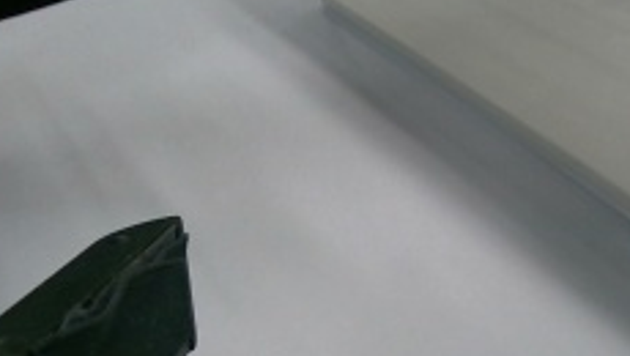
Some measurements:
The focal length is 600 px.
Need the camera-distance difference: the spot at 160,78 minus the spot at 612,335. (Unit: cm) Number only.
18.4
How far is it from the spot at 612,335 over to the spot at 431,141, in cm? Number only.
13.6
Is the spot at 431,141 or is the spot at 23,143 the farther one from the camera?
spot at 23,143
How far into the scene is the spot at 67,143, counting from the camera, in cm? Number only.
36.4
